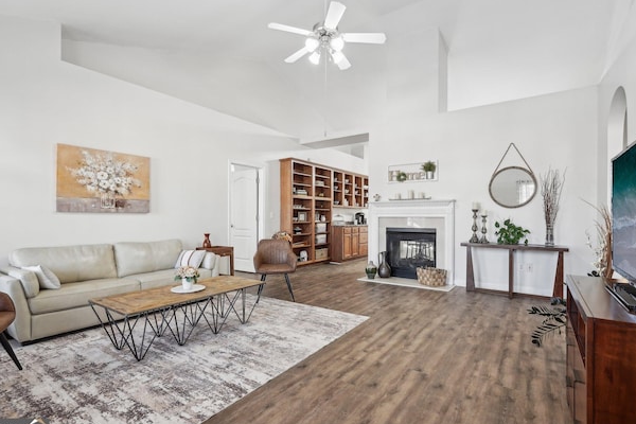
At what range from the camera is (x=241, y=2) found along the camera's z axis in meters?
3.95

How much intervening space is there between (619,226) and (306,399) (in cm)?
220

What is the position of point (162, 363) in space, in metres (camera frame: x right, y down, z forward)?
(-1.21, 1.18, 2.46)

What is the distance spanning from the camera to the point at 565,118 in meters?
4.30

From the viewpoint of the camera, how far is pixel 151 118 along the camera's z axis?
464 centimetres

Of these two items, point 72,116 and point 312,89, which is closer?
point 72,116

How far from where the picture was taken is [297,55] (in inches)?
151

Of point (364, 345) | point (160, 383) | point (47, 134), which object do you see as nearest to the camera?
point (160, 383)

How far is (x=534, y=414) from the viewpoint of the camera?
1.78 meters

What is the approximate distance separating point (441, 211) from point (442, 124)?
1437mm

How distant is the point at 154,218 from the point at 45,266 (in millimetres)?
1476

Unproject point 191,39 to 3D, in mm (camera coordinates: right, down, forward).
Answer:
(-1857, -2527, 4660)

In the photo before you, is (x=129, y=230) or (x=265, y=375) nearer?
(x=265, y=375)

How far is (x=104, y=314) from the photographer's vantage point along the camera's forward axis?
3.33 metres

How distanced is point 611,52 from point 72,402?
6.34 meters

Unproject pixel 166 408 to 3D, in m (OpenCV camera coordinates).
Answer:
(-0.90, 1.17, 1.87)

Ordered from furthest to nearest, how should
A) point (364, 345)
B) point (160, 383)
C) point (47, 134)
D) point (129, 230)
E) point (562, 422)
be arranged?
point (129, 230)
point (47, 134)
point (364, 345)
point (160, 383)
point (562, 422)

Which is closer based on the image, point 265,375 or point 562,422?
point 562,422

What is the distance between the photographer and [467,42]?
17.7 ft

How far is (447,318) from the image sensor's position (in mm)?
3476

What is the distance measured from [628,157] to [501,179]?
3127mm

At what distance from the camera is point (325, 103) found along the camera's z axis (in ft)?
23.8

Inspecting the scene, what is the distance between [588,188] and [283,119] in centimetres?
564
